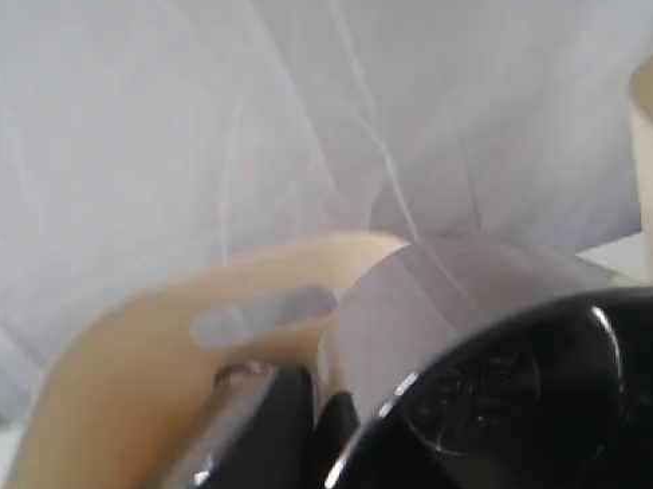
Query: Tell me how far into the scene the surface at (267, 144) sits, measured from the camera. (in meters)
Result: 0.42 meters
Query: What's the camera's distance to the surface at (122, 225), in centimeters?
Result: 44 centimeters
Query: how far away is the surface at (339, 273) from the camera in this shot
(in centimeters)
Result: 31 centimeters
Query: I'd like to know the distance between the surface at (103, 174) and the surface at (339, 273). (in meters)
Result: 0.19 meters
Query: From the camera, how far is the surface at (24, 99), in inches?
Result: 15 inches
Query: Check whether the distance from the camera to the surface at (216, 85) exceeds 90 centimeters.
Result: no
